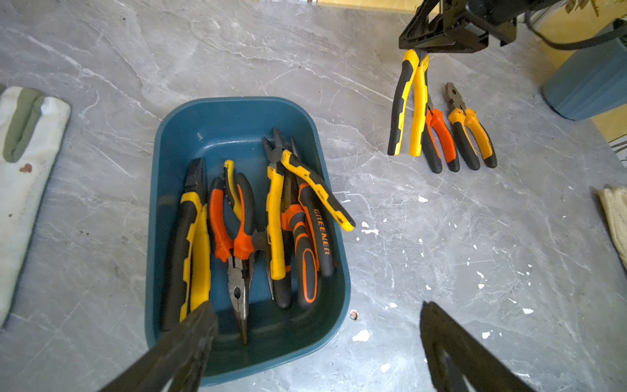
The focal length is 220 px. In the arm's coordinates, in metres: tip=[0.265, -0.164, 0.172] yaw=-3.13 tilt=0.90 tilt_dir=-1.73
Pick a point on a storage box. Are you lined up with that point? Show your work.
Storage box: pixel (216, 136)
Going straight down, the gripper lands at: (288, 301)
Gap right in the picture ≈ -0.097 m
Gap up in the picture ≈ 0.177 m
Picture right, in the arm's axes = (cos(yaw), sin(yaw)) = (cos(-3.13), sin(-3.13)) = (-1.000, -0.012)
Picture up, in the arm's axes = (-sin(yaw), cos(yaw)) = (0.012, -1.000)
Move = gap right × picture right + gap up × picture up = -0.097 × (-1.000, -0.012) + 0.177 × (0.012, -1.000) = (0.099, -0.176) m
Goal = tip + move = (0.265, -0.164) + (0.099, -0.176) = (0.364, -0.340) m
Distance to move = √(0.099² + (-0.176)²) = 0.202 m
Lined up (within 0.02 m)? 0.202 ≥ 0.02, so no
